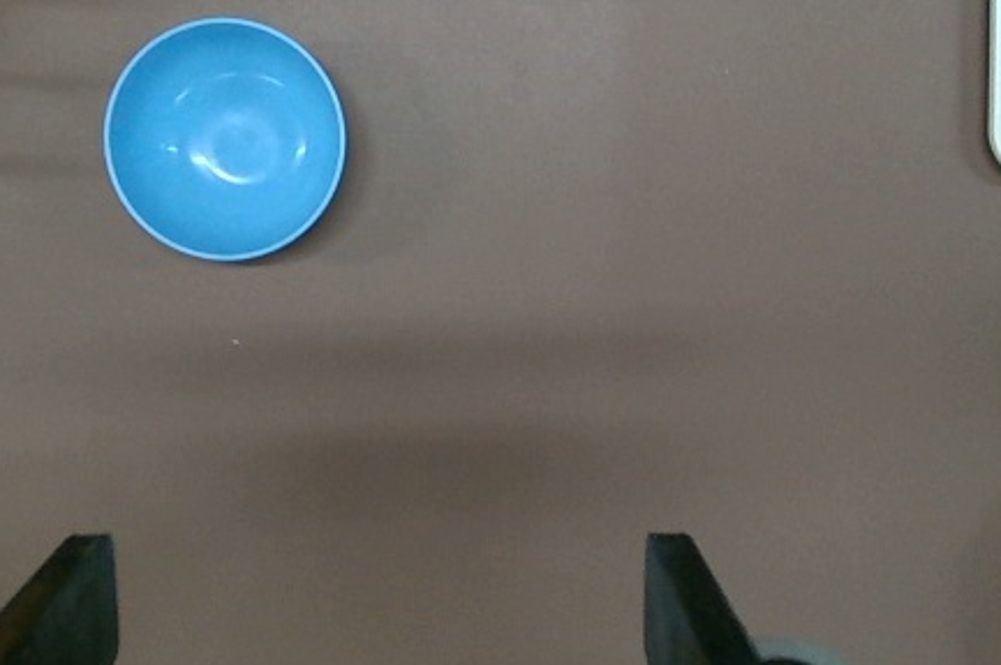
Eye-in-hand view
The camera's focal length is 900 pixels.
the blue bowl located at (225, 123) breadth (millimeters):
135
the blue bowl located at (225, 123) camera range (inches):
21.2
